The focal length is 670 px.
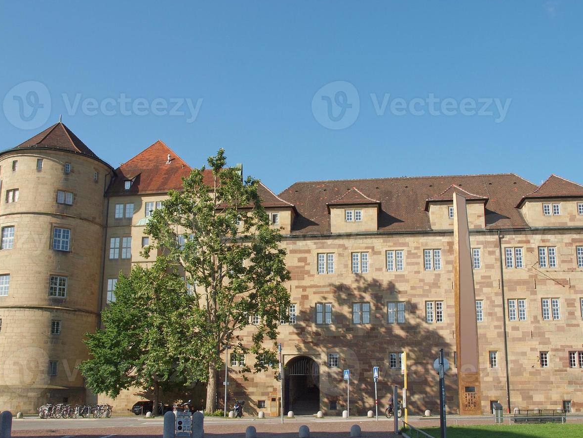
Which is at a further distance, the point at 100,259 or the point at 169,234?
the point at 100,259

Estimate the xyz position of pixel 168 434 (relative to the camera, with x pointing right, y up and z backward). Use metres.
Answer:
(-4.30, -7.49, -23.53)

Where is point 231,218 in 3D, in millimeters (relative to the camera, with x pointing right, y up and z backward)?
(-3741, 16, -42192)

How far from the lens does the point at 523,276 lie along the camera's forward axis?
4698cm

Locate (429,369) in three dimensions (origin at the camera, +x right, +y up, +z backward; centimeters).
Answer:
(943, -1026, -4609)

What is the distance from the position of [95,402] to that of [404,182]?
2933cm

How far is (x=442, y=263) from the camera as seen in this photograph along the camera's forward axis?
48.1 metres

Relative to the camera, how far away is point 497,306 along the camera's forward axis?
46.6 meters

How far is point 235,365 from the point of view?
48.0 m

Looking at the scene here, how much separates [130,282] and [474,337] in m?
26.6

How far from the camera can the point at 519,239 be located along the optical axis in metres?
47.6

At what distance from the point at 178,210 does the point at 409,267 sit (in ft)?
55.7

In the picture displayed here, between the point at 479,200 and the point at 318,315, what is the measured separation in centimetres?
1423

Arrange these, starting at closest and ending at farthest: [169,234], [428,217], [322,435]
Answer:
[322,435] < [169,234] < [428,217]

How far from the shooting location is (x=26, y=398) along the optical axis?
151ft

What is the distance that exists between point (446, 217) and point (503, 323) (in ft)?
27.5

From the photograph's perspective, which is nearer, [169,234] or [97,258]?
[169,234]

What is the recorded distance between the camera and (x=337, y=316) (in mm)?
47869

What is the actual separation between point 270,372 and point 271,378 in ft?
1.47

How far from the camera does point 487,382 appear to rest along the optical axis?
45.6 m

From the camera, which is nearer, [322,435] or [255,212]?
[322,435]

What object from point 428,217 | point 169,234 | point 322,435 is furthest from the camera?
point 428,217

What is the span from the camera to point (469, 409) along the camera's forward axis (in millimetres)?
44054
